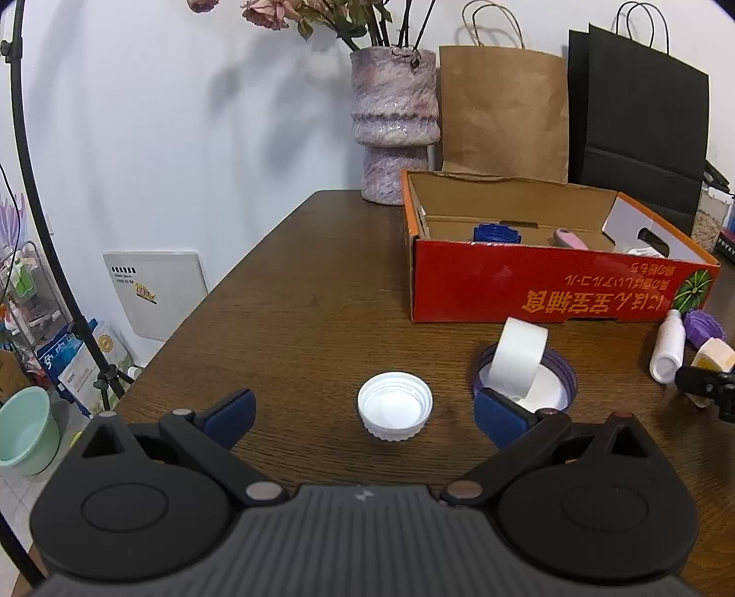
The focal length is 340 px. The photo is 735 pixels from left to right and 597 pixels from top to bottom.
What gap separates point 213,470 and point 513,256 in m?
0.221

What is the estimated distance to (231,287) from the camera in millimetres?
325

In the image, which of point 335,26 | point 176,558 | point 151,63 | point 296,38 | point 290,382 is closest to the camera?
point 176,558

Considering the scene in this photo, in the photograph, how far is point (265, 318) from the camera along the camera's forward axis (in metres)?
0.280

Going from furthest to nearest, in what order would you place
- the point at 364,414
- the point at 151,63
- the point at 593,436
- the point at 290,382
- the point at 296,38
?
the point at 151,63, the point at 296,38, the point at 290,382, the point at 364,414, the point at 593,436

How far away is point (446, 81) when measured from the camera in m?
0.446

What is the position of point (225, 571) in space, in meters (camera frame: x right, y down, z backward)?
(-0.021, 0.039, -0.036)

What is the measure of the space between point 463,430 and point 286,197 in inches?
23.53

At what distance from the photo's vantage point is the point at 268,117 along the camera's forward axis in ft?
1.869

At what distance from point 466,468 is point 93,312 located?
143.3cm

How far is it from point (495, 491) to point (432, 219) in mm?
418

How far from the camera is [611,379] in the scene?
201 mm

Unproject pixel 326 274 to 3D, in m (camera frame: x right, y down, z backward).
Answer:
(-0.039, -0.032, -0.339)

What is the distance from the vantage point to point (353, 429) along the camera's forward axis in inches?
7.46

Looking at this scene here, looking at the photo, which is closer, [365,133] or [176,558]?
[176,558]

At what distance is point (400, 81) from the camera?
388 mm

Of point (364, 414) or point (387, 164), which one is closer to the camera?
point (364, 414)

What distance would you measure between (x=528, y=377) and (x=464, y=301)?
0.092m

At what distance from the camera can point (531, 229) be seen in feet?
1.398

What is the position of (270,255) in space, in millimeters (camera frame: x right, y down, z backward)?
(-109, -59, -381)

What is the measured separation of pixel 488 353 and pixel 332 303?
14.0 cm

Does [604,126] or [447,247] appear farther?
[604,126]

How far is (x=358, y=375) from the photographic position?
0.225 m
